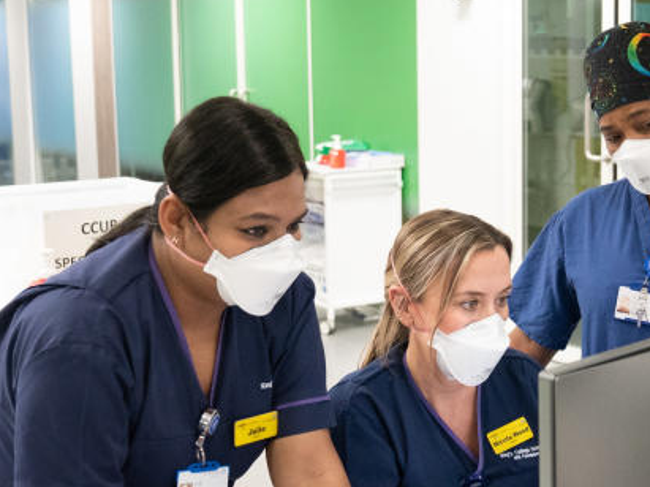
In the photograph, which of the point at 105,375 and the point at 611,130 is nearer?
the point at 105,375

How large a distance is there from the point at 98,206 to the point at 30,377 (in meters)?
1.76

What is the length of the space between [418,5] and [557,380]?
6087 mm

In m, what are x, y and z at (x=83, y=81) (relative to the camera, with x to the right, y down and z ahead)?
(-2.07, -1.38, 10.96)

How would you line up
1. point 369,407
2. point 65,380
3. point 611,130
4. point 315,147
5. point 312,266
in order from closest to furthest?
point 65,380, point 369,407, point 611,130, point 312,266, point 315,147

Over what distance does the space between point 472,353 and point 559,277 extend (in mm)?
658

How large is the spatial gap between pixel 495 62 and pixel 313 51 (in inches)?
68.4

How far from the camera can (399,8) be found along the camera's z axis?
724cm

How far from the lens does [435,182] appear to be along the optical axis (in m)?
6.97

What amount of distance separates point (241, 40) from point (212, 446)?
7.21 metres

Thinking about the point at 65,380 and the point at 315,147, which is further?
the point at 315,147

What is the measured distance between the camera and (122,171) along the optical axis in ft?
34.8

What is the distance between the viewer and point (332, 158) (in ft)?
22.6

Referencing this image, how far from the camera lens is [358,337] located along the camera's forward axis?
21.7ft

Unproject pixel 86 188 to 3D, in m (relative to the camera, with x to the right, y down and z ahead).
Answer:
(-0.64, -0.15, 3.42)

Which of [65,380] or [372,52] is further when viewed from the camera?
[372,52]

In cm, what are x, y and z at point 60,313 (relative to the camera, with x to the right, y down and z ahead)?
(-31, 8, 149)

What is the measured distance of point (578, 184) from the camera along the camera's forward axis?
621 cm

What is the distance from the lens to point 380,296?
681cm

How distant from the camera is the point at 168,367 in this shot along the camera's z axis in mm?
1589

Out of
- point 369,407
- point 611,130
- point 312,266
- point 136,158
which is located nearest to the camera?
point 369,407

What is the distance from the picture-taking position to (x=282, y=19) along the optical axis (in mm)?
8183

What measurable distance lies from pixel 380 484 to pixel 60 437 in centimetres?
53
